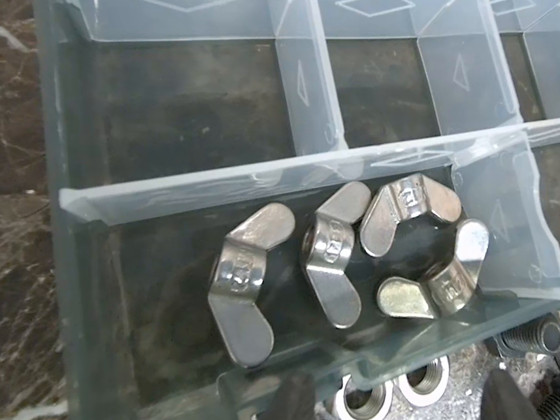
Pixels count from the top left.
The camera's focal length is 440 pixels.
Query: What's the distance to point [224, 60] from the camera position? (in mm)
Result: 193 mm
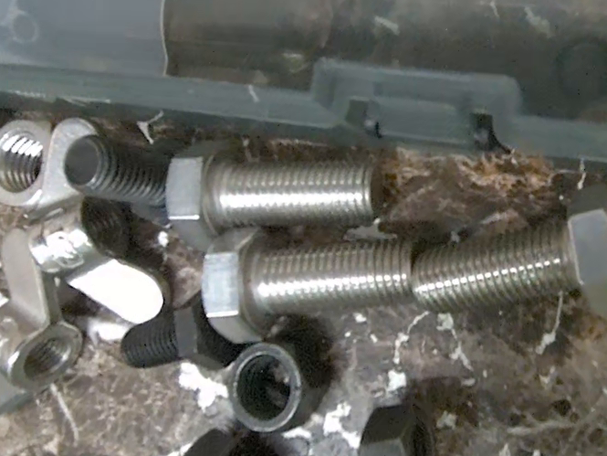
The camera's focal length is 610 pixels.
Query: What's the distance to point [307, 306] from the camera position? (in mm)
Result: 159 mm
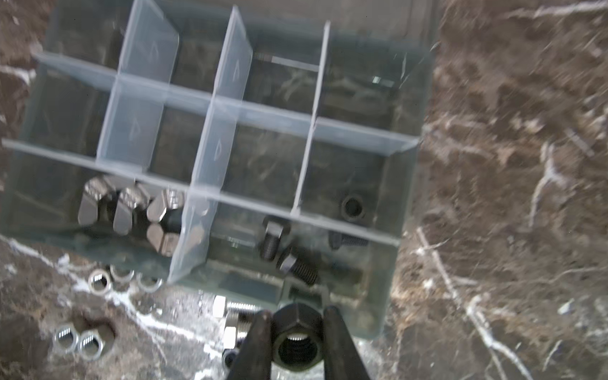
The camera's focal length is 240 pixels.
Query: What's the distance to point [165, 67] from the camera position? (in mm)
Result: 215 mm
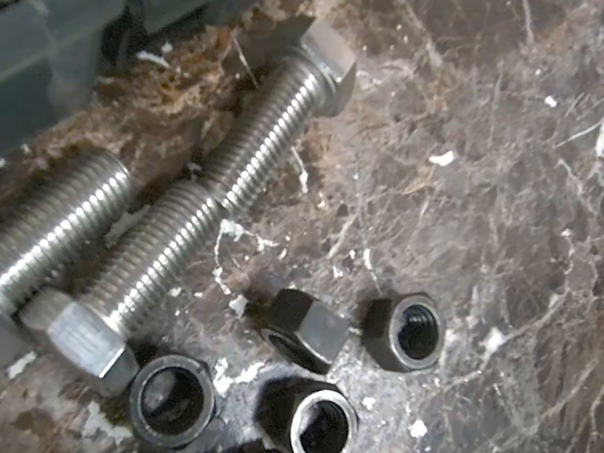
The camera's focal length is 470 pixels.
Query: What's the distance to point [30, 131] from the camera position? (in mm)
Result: 102 mm
